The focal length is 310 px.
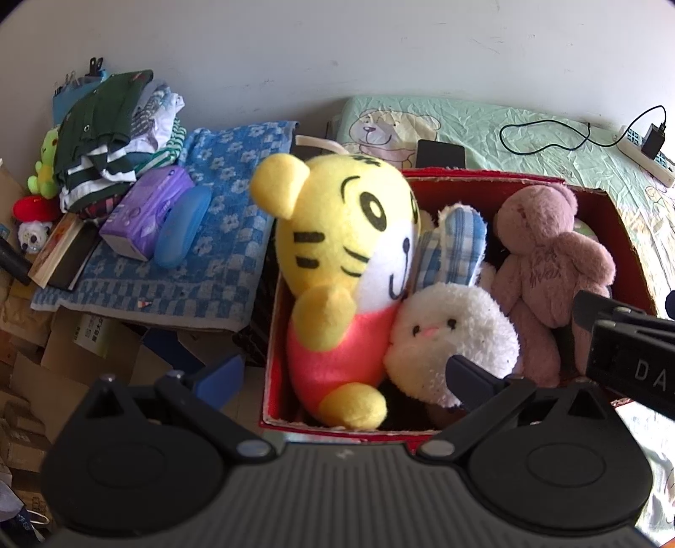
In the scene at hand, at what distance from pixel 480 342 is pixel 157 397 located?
0.15 metres

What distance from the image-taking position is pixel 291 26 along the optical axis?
1.392 ft

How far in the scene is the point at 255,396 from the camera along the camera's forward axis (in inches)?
37.08

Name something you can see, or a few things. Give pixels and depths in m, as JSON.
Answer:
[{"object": "blue case", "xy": [182, 227], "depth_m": 0.392}, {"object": "pink bear", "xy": [548, 269], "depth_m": 0.185}, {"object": "yellow tiger", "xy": [341, 269], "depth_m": 0.151}, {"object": "blue towel", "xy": [236, 177], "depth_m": 0.470}, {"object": "tissue pack", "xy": [147, 210], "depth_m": 0.378}, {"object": "red cardboard box", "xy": [484, 179], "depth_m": 0.227}]

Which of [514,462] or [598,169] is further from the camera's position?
[598,169]

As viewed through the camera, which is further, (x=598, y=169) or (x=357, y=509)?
(x=598, y=169)

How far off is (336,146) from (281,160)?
0.06 metres

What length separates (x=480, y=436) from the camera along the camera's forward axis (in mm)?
62

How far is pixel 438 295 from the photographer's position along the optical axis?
0.585 ft

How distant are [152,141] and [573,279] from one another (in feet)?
1.96

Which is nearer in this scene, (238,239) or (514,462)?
(514,462)

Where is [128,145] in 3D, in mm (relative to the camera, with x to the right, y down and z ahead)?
(-364, -223, 390)

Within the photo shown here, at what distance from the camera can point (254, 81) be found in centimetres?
53.2

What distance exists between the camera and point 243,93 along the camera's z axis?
55.7 cm

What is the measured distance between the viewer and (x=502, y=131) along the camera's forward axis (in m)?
0.45

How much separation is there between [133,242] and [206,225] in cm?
11.4

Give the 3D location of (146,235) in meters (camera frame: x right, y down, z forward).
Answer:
(-0.290, -0.064, 0.382)

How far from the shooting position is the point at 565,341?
0.629 ft
